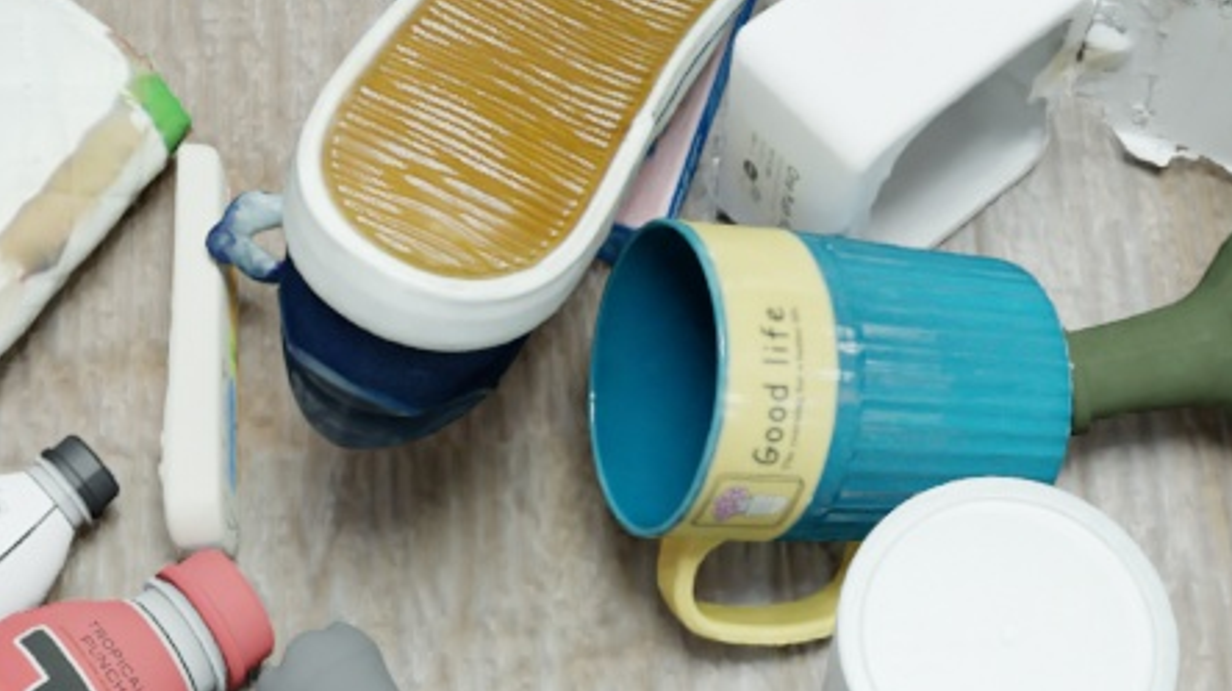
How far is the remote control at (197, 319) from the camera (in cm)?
73.9
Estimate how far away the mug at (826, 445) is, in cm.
68.5
